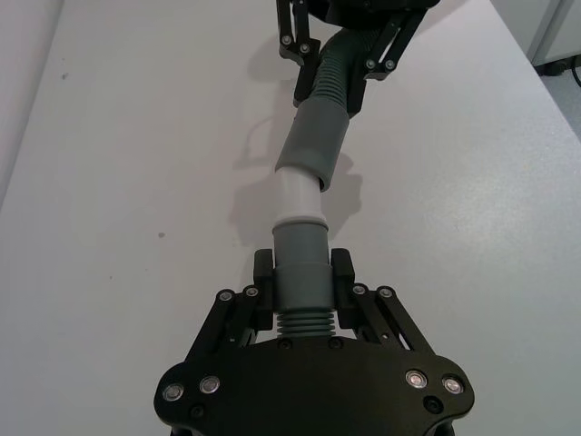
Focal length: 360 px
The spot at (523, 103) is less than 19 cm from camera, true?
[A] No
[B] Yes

[A]

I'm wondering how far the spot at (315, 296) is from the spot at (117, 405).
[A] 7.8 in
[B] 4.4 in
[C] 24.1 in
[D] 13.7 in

[A]

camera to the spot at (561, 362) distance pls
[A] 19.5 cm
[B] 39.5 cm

[A]

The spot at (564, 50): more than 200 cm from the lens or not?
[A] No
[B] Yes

[A]

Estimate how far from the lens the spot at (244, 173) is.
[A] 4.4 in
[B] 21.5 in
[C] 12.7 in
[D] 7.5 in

[C]

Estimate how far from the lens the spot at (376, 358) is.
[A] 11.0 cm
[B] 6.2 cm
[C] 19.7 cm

[A]

